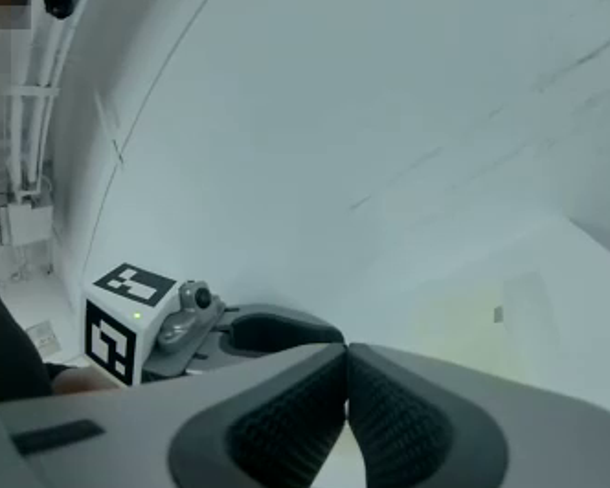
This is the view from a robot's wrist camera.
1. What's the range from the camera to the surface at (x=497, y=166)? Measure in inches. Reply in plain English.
The range from the camera to the surface at (x=497, y=166) is 21.9 in.
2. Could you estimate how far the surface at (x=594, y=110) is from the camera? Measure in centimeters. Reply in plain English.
The surface at (x=594, y=110) is at a depth of 38.1 cm.
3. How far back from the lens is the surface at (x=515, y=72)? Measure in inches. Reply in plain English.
The surface at (x=515, y=72) lies at roughly 18.2 in from the camera.
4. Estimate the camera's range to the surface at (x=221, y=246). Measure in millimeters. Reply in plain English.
The surface at (x=221, y=246) sits 1234 mm from the camera.
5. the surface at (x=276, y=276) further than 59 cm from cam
Yes.
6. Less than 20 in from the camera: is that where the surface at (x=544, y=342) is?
Yes.
